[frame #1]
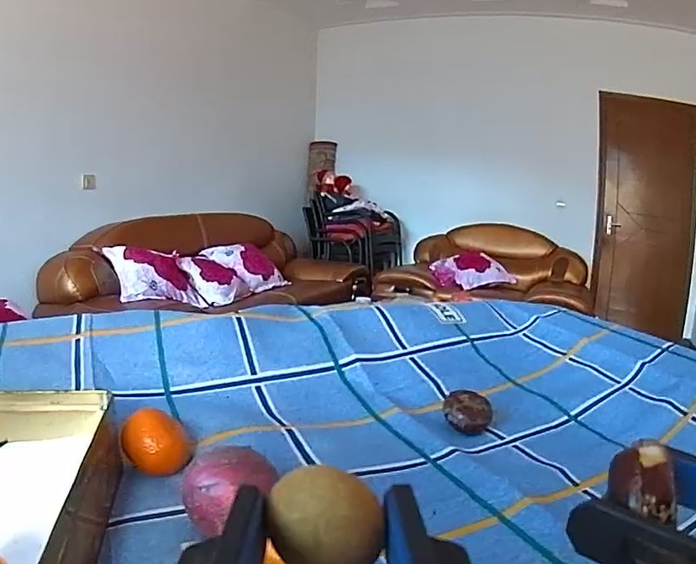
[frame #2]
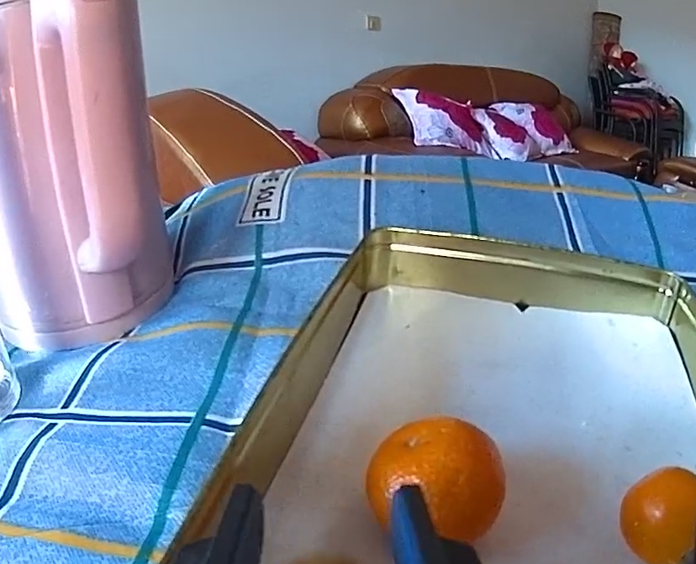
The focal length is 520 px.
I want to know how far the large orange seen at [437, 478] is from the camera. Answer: About 14.5 cm
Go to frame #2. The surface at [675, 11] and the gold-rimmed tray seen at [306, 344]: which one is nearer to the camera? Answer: The gold-rimmed tray seen at [306, 344]
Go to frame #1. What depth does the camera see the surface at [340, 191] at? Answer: About 437.0 cm
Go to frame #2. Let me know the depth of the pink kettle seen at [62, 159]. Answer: About 24.2 cm
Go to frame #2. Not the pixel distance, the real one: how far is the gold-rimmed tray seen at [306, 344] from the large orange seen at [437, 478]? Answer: About 8.4 cm
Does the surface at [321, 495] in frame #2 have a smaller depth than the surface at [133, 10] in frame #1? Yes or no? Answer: Yes
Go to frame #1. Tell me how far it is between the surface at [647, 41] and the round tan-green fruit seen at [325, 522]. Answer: About 482.1 cm
